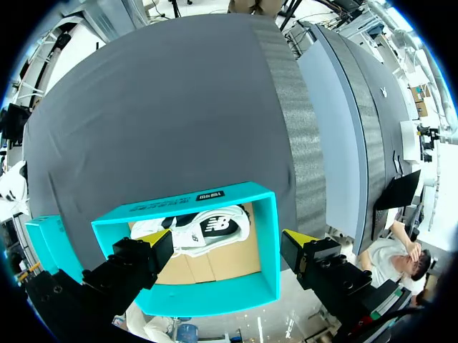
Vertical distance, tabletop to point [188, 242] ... 0.100 m.
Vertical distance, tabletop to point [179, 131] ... 0.000 m.
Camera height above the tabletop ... 0.369 m.
